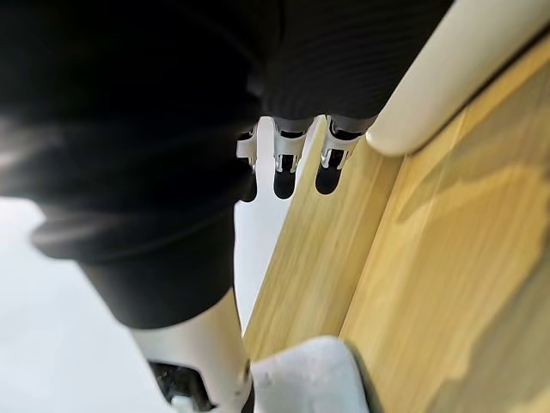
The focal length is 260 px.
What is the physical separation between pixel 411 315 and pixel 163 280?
0.328ft

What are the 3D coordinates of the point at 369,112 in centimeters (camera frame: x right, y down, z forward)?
(3.4, -3.6, 8.8)

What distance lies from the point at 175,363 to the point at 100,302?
312 mm

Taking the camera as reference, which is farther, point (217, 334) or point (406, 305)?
point (406, 305)

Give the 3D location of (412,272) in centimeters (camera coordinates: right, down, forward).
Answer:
(6.6, 2.5, 11.8)

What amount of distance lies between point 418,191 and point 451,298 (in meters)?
0.081

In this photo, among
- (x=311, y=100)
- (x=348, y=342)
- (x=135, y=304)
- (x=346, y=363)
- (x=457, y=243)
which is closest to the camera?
(x=135, y=304)

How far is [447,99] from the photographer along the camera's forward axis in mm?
136

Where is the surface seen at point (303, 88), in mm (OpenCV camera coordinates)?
(9, -34, 68)

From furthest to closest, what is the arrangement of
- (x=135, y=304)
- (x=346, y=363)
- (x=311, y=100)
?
(x=346, y=363), (x=311, y=100), (x=135, y=304)

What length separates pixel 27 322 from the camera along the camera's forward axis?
33.5 cm

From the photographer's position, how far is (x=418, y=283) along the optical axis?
0.109 m

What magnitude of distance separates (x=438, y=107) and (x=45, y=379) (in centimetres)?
50.5

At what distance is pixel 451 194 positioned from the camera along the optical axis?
114mm

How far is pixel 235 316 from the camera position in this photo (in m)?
0.070

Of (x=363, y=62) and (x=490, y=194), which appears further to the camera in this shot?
(x=490, y=194)

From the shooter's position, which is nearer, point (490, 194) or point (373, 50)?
point (373, 50)

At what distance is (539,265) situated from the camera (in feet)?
0.198

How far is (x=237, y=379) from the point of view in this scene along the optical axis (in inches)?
3.00

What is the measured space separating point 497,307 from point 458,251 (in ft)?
0.094

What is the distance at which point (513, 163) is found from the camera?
8.5 centimetres

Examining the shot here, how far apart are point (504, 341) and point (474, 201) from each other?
0.176 feet

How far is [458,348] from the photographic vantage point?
0.244 feet
